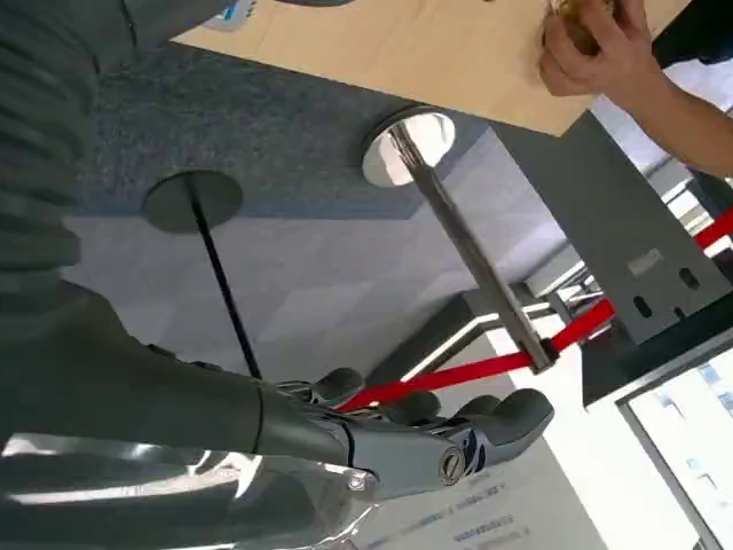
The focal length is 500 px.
Operator: The point at (360,306) vs the point at (419,230): is the first one farther from the camera? (yes/no)
Robot: Yes
Operator: The point at (182,107) vs the point at (471,513): is the first one farther from the camera? (yes/no)
Robot: No
Operator: The point at (133,152) vs the point at (454,399): is the first one farther from the camera? (yes/no)
Robot: No
Operator: Camera distance of the point at (229,26)? Roughly is fine.
Robot: 1 ft
Operator: How much distance lies between the point at (360,306) and the point at (454,399), point to point? Roughly is fine.
Robot: 4 ft
